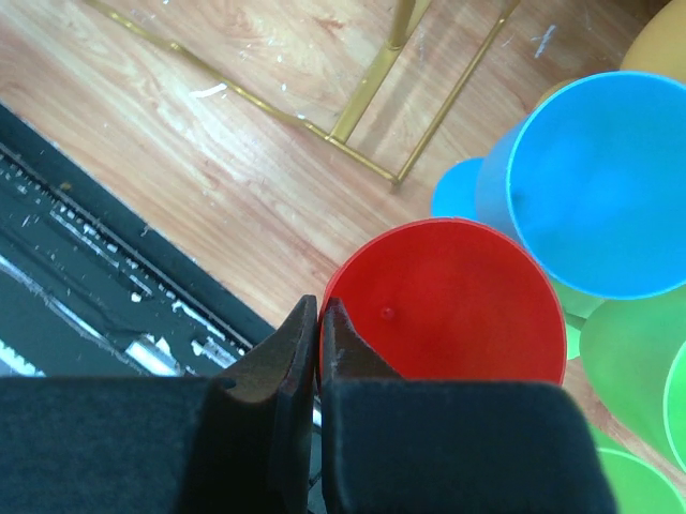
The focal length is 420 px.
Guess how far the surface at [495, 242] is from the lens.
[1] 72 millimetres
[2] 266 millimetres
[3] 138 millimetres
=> 3
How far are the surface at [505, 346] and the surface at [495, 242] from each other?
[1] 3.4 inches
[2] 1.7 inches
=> 2
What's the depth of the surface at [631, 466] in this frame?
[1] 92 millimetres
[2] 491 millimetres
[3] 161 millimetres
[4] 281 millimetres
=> 3
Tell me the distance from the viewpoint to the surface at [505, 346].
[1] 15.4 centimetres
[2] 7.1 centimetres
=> 1
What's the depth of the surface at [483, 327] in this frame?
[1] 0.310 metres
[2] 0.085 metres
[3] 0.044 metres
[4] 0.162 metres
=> 4
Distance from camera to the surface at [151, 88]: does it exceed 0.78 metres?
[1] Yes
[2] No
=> 2
